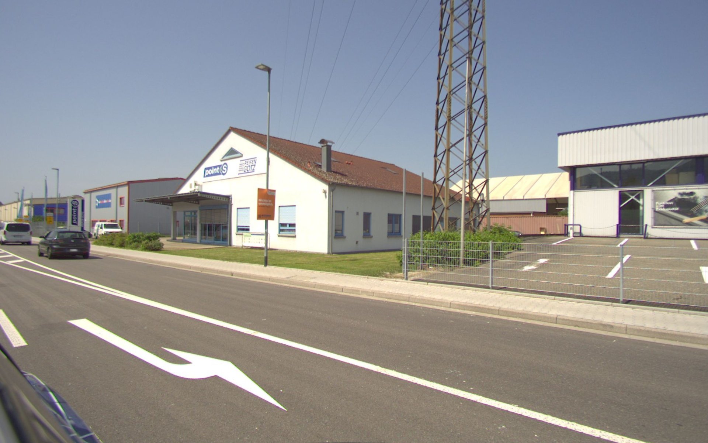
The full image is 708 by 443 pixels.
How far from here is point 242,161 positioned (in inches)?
1048

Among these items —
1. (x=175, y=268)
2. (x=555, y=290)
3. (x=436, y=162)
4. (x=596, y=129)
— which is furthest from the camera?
(x=596, y=129)

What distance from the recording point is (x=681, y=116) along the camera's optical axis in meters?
19.8

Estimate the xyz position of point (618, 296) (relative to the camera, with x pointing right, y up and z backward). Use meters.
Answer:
(5.81, -1.59, -7.91)

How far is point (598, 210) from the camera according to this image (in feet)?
74.4

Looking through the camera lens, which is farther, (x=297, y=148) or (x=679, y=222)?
(x=297, y=148)

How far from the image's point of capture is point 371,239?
2359 centimetres

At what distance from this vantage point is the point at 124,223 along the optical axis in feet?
167

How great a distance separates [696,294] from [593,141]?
57.4ft

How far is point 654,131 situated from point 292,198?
68.9 feet

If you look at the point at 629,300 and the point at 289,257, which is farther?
the point at 289,257

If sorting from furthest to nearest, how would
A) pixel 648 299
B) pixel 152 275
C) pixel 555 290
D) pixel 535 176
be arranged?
pixel 535 176
pixel 152 275
pixel 555 290
pixel 648 299

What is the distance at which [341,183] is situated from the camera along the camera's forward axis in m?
21.2

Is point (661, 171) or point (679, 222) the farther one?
point (661, 171)

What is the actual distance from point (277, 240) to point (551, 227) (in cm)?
2969

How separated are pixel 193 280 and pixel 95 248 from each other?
30.8ft

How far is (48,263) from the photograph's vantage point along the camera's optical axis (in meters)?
16.3

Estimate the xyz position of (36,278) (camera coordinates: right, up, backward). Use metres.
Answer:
(-9.45, -1.72, -11.14)

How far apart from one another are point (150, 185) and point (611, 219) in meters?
53.8

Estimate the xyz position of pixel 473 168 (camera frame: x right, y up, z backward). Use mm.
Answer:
(7063, 2836, -20856)

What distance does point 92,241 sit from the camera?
17659 millimetres

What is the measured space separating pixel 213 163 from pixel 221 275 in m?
18.7

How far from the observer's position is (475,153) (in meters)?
20.7
